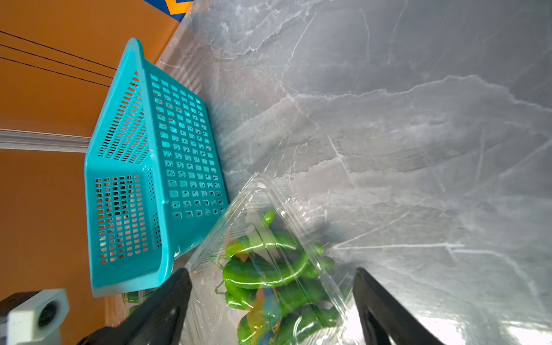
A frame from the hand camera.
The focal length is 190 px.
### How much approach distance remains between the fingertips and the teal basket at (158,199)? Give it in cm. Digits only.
9.3

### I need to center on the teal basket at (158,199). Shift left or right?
left

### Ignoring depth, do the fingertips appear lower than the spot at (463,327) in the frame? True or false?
false

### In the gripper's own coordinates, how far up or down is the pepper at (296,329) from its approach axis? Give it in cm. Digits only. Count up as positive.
-10.5

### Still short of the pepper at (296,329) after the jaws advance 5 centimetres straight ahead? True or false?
false

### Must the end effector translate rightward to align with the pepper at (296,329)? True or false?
true

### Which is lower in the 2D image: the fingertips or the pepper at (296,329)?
the pepper at (296,329)

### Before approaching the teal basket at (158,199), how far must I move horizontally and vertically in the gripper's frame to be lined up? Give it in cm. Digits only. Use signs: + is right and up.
[-11.1, -2.1]

